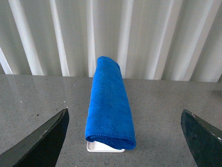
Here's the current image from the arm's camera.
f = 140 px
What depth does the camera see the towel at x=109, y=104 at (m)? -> 0.331 m
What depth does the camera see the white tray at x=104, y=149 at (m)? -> 0.376 m
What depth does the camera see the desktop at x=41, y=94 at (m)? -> 0.585 m
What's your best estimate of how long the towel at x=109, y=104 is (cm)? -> 30.7 cm
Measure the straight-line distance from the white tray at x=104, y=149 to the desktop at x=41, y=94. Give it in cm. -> 37.2 cm
